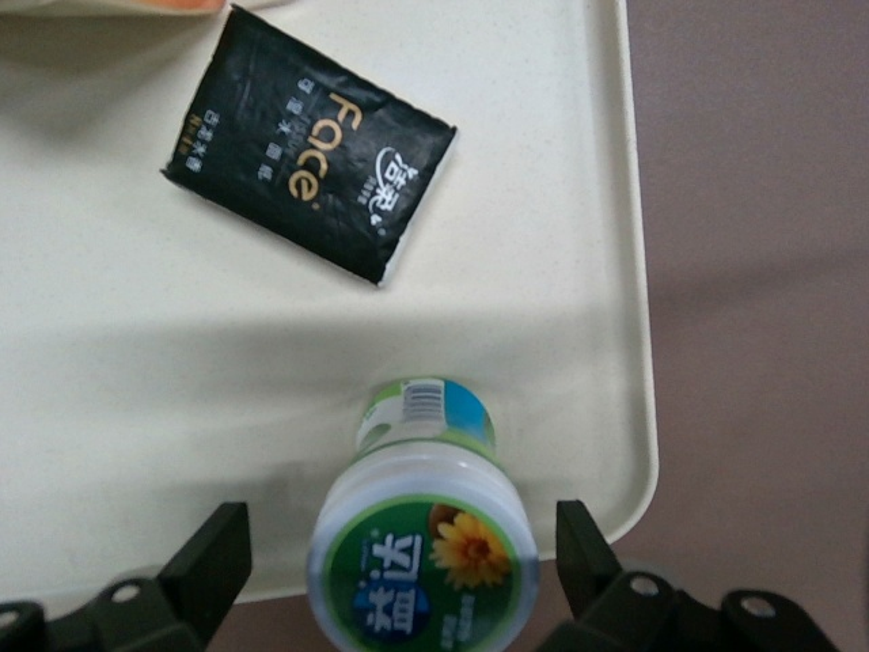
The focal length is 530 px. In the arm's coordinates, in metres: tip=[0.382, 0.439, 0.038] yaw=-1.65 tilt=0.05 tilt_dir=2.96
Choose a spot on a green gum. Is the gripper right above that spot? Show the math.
Green gum: at (424, 565)
Where the gripper would land: (407, 506)
Error right in the image ~ 0.006 m
Error up in the image ~ 0.001 m
Image right, in the arm's axes = (cos(yaw), sin(yaw)) = (cos(-1.65), sin(-1.65)) = (-0.079, -0.997)
Image up, in the arm's axes = (-sin(yaw), cos(yaw)) = (0.997, -0.079)
Move = error right * image right + error up * image up = 0.006 * (-0.079, -0.997) + 0.001 * (0.997, -0.079) = (0.001, -0.006) m
Goal = tip + move = (0.382, 0.439) + (0.001, -0.006) = (0.383, 0.433) m
Distance to move = sqrt(0.001**2 + (-0.006)**2) = 0.006 m
Lined up (within 0.02 m)? 0.006 < 0.02, so yes
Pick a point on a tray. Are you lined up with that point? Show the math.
Tray: at (122, 450)
Where the gripper would land: (407, 506)
Error right in the image ~ -0.113 m
Error up in the image ~ 0.000 m
Image right, in the arm's axes = (cos(yaw), sin(yaw)) = (cos(-1.65), sin(-1.65)) = (-0.079, -0.997)
Image up, in the arm's axes = (-sin(yaw), cos(yaw)) = (0.997, -0.079)
Move = error right * image right + error up * image up = -0.113 * (-0.079, -0.997) + 0.000 * (0.997, -0.079) = (0.009, 0.113) m
Goal = tip + move = (0.382, 0.439) + (0.009, 0.113) = (0.391, 0.552) m
Distance to move = sqrt(0.009**2 + 0.113**2) = 0.113 m
Lined up (within 0.02 m)? 0.113 >= 0.02, so no
